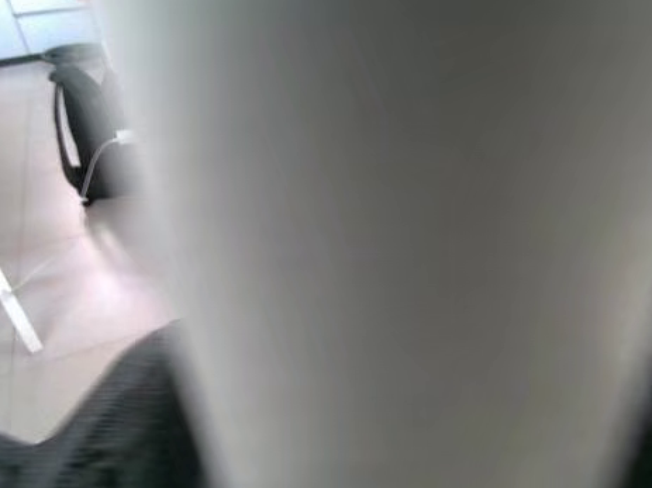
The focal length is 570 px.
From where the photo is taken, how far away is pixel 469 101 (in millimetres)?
43

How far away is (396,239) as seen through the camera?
0.048 metres

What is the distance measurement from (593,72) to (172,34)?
3.3cm

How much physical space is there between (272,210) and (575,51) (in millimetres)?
27

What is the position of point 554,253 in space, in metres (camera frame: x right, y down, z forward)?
(0.020, 0.001, 0.048)

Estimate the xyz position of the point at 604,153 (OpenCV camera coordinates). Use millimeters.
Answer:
(23, -7, 45)

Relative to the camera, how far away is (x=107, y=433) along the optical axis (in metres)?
0.061

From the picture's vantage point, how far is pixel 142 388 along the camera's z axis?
0.217ft

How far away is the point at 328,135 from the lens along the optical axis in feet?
0.150

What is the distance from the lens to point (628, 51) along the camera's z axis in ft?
0.139

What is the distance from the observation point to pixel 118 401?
0.212 ft

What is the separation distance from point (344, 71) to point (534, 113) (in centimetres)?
1.5

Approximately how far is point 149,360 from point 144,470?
13 mm

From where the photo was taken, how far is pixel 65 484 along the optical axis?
0.056 m

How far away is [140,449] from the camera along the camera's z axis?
0.202 ft

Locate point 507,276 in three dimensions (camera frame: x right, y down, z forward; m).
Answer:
(0.016, 0.003, 0.049)
